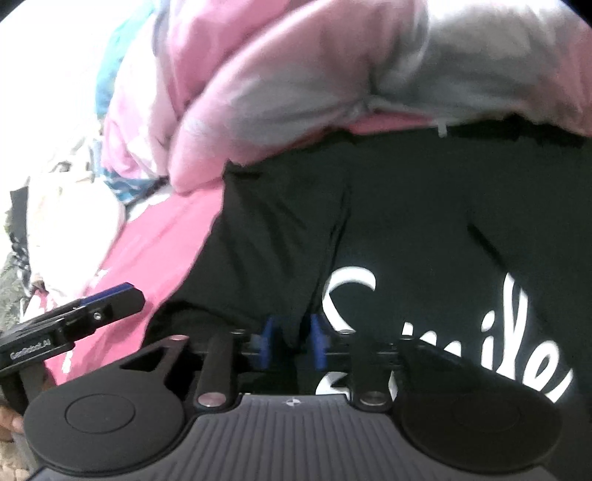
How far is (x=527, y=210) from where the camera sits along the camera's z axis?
0.139m

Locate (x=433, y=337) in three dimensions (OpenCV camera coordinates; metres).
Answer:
(0.074, 0.045, 0.129)

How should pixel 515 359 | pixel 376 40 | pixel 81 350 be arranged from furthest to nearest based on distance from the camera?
pixel 81 350, pixel 376 40, pixel 515 359

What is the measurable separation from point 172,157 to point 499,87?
37.5 cm

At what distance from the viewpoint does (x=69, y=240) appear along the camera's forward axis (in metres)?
0.344

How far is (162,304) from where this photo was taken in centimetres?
20.8

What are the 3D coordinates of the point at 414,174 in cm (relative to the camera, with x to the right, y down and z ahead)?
(9.8, -6.3, 20.5)

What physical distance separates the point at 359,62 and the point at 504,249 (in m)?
0.203

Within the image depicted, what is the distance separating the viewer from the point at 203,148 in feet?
0.935

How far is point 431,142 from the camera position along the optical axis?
0.727ft

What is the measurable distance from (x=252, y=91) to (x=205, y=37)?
0.077m

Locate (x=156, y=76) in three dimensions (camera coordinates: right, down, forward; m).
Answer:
(-0.147, -0.189, 0.229)

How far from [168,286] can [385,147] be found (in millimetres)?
245

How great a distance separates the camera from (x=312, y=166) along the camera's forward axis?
26.3cm

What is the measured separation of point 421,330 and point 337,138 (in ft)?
0.713

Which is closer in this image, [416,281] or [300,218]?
[416,281]

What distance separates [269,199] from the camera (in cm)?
25.1

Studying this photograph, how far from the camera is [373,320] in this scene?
151mm

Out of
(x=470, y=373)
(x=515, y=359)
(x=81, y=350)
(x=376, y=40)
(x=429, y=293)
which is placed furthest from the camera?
(x=81, y=350)

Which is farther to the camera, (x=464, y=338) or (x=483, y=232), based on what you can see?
(x=483, y=232)

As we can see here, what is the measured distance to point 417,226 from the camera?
0.176 meters

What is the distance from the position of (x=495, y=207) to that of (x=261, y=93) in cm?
22.4

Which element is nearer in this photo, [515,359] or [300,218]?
[515,359]
